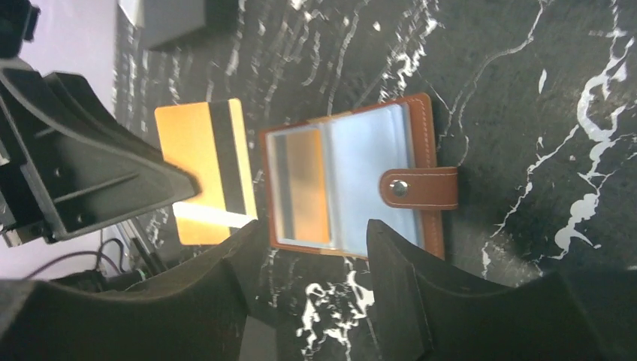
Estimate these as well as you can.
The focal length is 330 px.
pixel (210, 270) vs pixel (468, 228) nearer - Pixel (210, 270)
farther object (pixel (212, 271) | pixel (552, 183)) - Pixel (552, 183)
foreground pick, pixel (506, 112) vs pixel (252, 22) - Pixel (506, 112)
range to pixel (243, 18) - 30.2 cm
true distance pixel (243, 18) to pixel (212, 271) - 28.3 cm
